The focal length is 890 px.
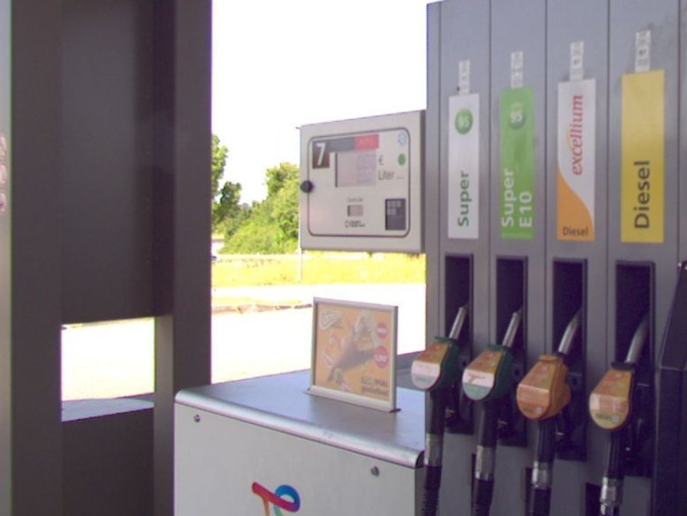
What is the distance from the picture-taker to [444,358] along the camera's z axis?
10.0 meters

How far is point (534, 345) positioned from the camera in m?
10.7

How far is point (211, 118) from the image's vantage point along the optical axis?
167 inches

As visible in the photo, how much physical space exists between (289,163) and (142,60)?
203 cm

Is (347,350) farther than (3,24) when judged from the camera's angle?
Yes

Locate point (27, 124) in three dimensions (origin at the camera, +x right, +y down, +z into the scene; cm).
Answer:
(-123, -51, 370)

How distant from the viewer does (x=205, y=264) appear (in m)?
4.23

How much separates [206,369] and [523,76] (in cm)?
833

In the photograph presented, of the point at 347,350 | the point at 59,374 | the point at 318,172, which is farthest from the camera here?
the point at 347,350

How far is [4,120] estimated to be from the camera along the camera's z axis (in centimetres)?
375

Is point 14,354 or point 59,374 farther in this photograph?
point 14,354

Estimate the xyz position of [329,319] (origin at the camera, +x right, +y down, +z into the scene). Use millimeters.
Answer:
(-193, 982, 14769)

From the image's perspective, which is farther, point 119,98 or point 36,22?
point 119,98

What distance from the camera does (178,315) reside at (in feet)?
13.7

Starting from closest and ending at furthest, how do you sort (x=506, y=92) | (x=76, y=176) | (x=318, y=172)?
1. (x=506, y=92)
2. (x=318, y=172)
3. (x=76, y=176)

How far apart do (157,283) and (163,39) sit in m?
1.08

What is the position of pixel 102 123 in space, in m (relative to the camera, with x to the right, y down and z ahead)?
(-1.05, -0.59, 4.12)

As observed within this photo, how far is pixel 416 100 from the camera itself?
209 cm

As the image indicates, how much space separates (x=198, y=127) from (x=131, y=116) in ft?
1.02

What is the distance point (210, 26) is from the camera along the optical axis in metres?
4.19

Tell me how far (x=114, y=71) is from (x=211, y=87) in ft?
1.37

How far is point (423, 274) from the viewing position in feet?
93.0

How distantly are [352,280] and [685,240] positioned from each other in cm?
2666
